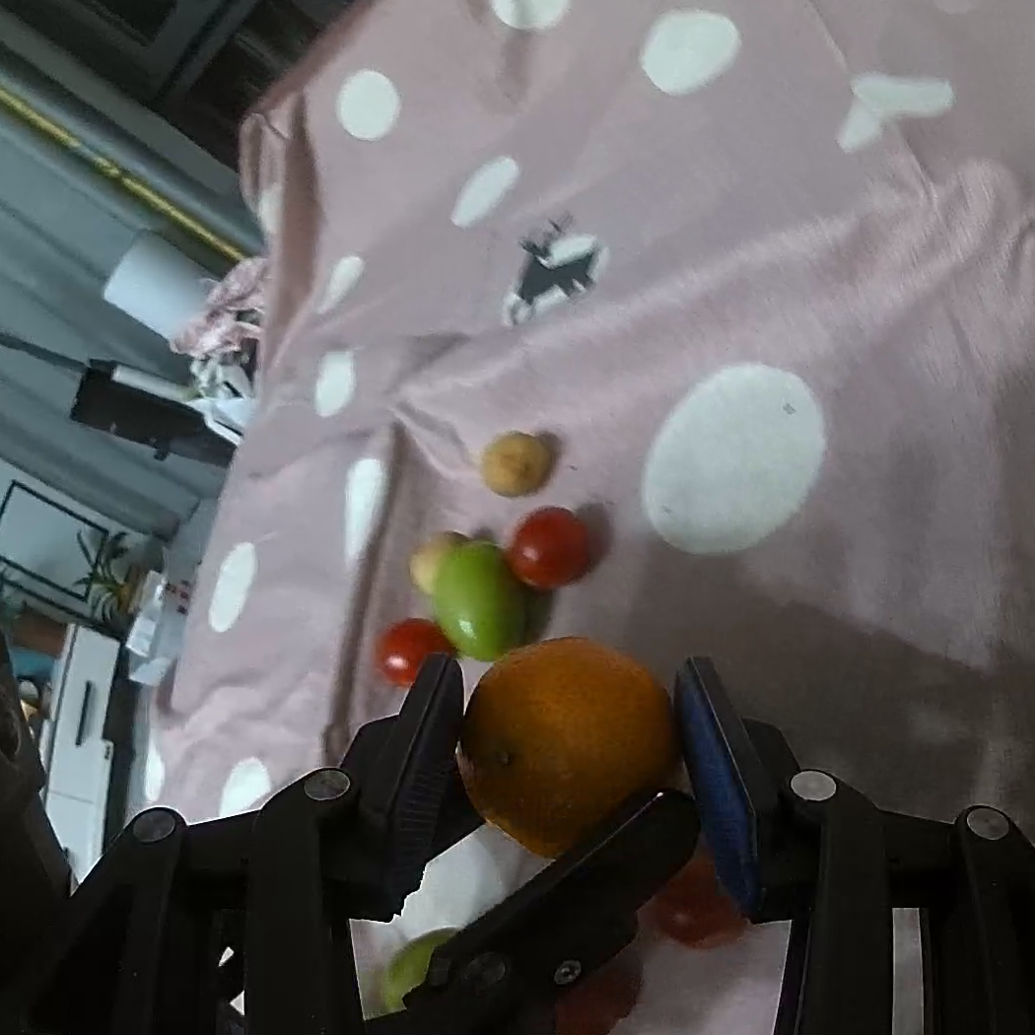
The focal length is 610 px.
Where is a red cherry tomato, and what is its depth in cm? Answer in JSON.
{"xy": [548, 553], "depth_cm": 20.3}
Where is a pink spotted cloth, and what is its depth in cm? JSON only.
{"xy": [701, 171], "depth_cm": 27.0}
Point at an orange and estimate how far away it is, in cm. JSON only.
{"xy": [570, 726], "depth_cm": 10.0}
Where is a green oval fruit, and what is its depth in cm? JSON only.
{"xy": [482, 606], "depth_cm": 20.3}
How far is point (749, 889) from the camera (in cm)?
6.5
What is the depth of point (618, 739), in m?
0.100
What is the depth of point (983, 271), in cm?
13.4
